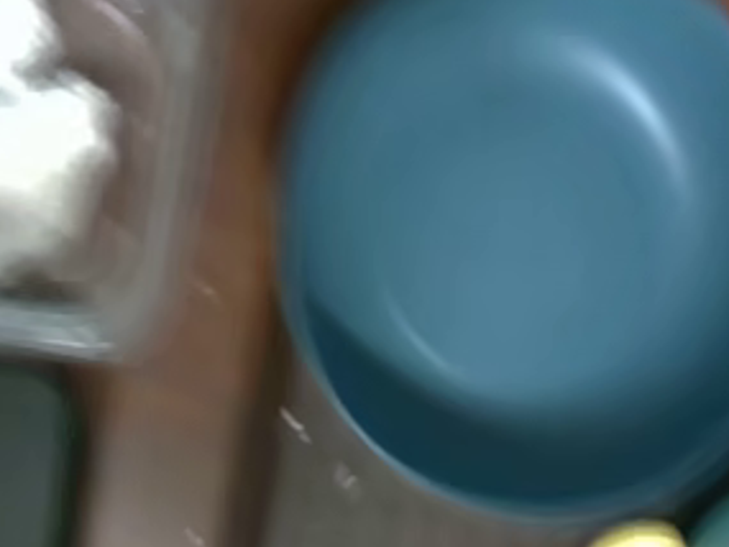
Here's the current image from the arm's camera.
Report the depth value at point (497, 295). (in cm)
Roughly 33.2 centimeters
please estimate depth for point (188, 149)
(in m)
Roughly 0.311 meters
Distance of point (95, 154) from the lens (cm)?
Roughly 29.2 centimeters
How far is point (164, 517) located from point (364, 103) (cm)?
Roughly 16.8 centimeters
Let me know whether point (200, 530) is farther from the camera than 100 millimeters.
Yep
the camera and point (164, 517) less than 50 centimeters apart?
Yep
